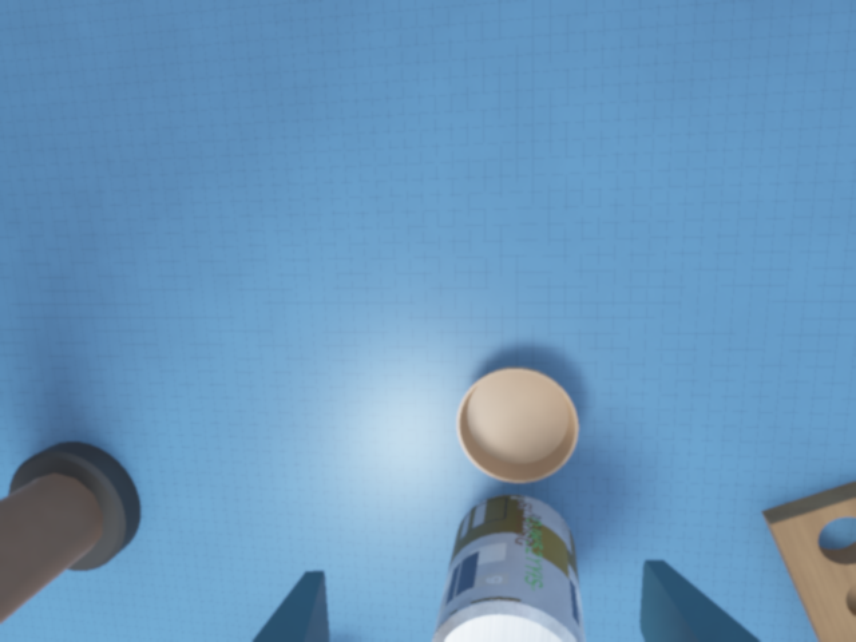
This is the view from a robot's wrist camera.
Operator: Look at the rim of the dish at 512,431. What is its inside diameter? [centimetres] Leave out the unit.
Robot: 6.5
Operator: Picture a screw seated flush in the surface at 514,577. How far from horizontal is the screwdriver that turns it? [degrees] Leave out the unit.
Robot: 0
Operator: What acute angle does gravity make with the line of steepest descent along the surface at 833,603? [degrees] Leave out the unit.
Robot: 90
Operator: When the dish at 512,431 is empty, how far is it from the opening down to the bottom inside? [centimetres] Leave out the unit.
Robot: 1.6
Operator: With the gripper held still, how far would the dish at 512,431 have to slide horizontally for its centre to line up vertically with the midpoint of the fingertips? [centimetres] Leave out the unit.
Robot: 5.5
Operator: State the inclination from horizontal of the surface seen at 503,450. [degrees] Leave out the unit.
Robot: 0
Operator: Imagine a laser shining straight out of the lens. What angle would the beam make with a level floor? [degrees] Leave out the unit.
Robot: 75
